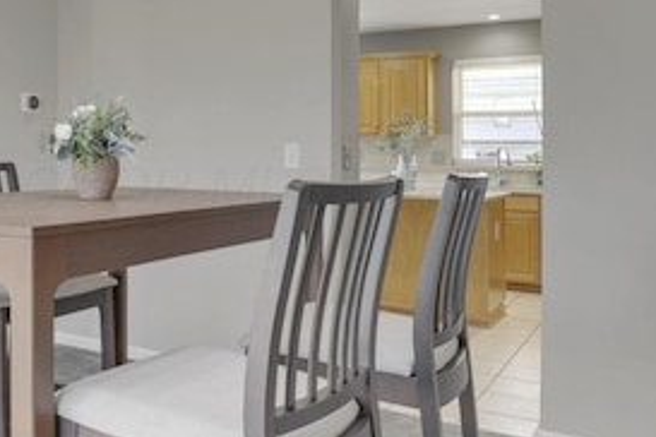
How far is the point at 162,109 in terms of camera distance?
3966mm

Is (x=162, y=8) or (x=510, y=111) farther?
(x=510, y=111)

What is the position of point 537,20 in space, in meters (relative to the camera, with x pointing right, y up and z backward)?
(1.73, 1.71, -7.06)

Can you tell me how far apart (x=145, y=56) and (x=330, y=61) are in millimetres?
1079

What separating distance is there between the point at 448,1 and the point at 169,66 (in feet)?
9.89

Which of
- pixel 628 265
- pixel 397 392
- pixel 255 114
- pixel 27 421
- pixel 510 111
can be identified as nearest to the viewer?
pixel 27 421

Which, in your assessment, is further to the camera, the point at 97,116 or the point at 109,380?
the point at 97,116

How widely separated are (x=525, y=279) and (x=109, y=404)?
19.0ft

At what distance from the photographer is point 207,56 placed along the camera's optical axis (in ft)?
12.6

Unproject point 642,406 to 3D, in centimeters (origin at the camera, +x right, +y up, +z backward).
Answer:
(109, -67, -308)

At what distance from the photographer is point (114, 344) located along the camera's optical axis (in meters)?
2.47

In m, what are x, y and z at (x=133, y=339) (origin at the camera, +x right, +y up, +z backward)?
(-1.06, -0.66, -4.11)

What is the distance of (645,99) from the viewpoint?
3.01 meters

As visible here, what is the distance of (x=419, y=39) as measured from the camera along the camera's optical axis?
7.61 metres

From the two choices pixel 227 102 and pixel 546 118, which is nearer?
pixel 546 118

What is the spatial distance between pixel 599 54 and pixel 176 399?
2.34 m

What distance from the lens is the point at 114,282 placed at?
2.48 m

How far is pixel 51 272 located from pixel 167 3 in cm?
296

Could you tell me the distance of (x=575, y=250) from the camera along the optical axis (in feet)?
10.3

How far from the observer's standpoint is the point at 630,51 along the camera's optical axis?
3.02 m

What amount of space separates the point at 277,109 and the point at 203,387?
247 centimetres

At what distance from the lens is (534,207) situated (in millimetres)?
6681

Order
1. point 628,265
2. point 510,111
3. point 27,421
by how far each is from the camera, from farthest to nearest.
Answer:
point 510,111 → point 628,265 → point 27,421
